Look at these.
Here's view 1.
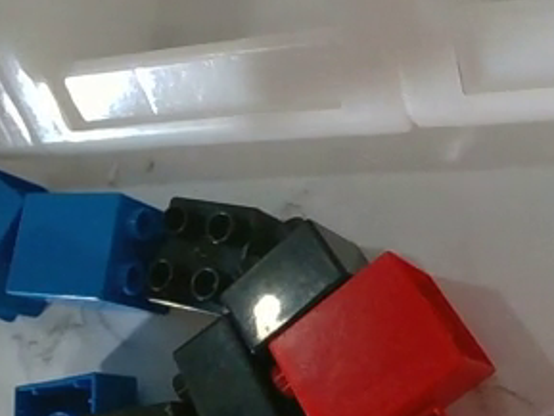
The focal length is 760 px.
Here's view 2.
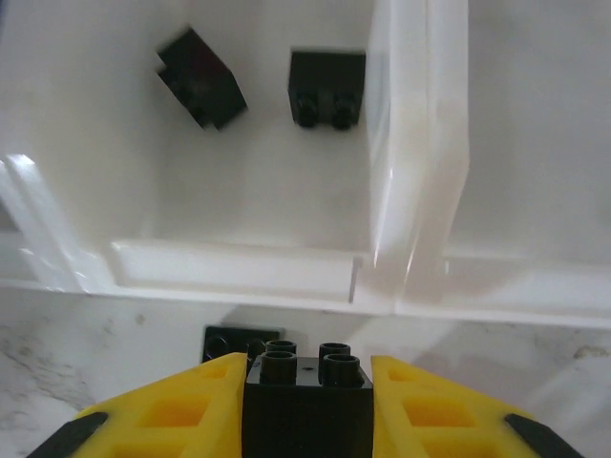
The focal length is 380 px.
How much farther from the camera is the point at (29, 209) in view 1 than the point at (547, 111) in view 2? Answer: 5.8 centimeters
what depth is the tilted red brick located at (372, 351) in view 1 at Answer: Around 17.1 centimeters
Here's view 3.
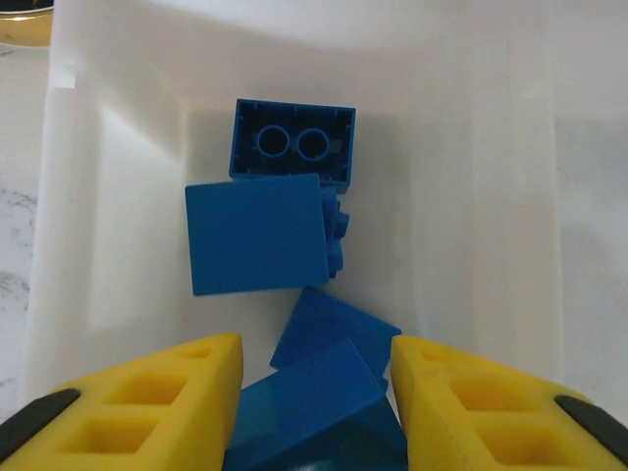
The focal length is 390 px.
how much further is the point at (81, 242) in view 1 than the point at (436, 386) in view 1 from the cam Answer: Around 6.0 centimeters
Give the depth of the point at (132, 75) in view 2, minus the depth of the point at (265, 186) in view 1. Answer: -7.9 centimeters
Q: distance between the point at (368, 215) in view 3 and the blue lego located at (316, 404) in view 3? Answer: Around 9.9 centimeters
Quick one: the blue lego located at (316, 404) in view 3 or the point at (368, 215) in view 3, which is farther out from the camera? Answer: The point at (368, 215) in view 3
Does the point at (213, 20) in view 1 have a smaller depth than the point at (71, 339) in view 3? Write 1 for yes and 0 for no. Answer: 0
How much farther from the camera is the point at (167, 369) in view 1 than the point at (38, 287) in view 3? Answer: 14.1 centimeters
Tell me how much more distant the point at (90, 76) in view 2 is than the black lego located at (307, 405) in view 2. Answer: Around 5.0 centimeters
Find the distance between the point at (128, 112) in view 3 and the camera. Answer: Around 11.9 centimeters
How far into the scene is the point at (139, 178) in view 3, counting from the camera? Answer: Around 13.1 centimeters
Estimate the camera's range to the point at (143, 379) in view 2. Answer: Around 17.1 centimeters
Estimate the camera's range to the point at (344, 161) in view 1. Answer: Around 22.4 centimeters
